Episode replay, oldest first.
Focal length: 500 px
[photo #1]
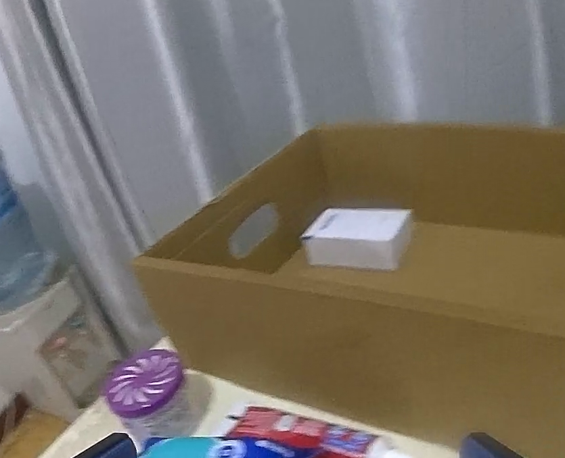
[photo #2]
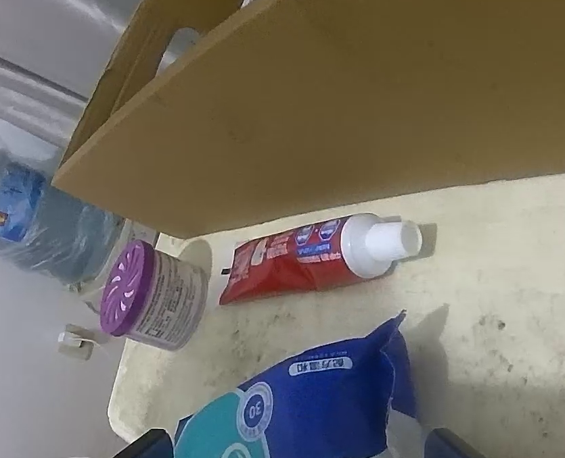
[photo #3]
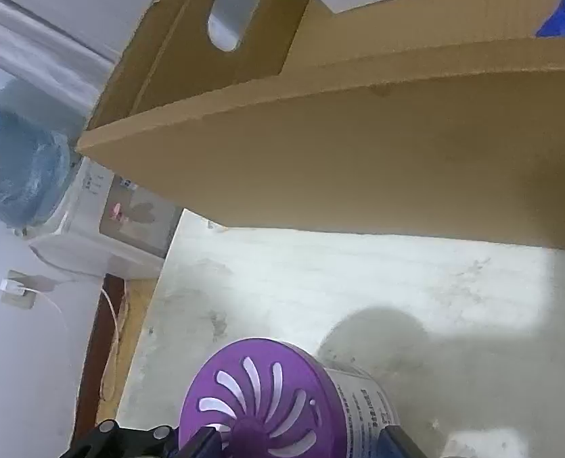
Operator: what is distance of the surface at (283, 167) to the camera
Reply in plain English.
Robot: 0.199 meters or so.
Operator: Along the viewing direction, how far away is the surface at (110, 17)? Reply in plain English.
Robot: It's about 0.602 meters away.
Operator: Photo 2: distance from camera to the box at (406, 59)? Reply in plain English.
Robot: It's about 0.143 meters away.
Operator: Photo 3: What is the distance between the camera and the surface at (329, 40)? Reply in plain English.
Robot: The depth is 0.329 meters.
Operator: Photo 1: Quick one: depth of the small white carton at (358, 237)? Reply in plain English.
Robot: 0.469 meters or so.
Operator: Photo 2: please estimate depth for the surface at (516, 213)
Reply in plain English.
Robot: About 0.183 meters.
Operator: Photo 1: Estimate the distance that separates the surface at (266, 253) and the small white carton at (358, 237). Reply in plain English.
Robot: 0.102 meters
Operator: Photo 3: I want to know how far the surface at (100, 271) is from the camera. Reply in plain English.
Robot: Depth: 1.357 meters.
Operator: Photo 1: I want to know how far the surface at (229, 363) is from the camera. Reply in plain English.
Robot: It's roughly 0.368 meters from the lens.
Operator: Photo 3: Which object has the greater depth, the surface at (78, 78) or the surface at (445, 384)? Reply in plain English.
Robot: the surface at (78, 78)
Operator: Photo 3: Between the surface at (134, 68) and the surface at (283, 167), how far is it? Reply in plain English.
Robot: About 0.119 meters, straight-line.
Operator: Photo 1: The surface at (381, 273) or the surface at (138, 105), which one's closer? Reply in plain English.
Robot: That would be the surface at (381, 273).
